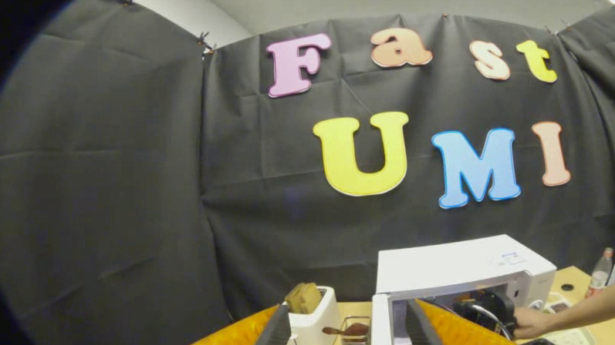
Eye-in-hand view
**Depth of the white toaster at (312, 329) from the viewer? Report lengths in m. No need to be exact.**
0.46

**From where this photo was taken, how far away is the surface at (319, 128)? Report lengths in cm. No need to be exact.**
90

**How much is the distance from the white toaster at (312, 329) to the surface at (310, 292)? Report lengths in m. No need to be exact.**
0.13

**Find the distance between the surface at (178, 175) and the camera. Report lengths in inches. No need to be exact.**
34

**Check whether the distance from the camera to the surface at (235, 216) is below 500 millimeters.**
No

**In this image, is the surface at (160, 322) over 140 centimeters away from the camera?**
No

